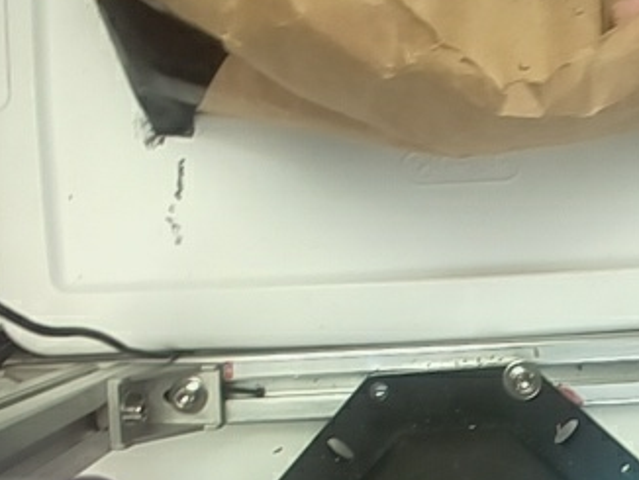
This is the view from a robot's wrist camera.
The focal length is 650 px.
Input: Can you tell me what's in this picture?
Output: A crumpled brown paper item and a dark piece lie on a white tray-like surface, with metal framing, a corner bracket, a black plate and a cable along the near side.
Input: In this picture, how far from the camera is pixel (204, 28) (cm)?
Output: 18.8
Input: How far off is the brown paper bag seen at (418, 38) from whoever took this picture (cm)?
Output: 16.1
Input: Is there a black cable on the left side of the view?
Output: Yes, there is.
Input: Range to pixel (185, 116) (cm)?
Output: 28.5
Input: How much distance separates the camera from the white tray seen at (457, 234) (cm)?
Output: 27.3
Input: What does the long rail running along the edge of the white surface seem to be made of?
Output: Metal, probably aluminium
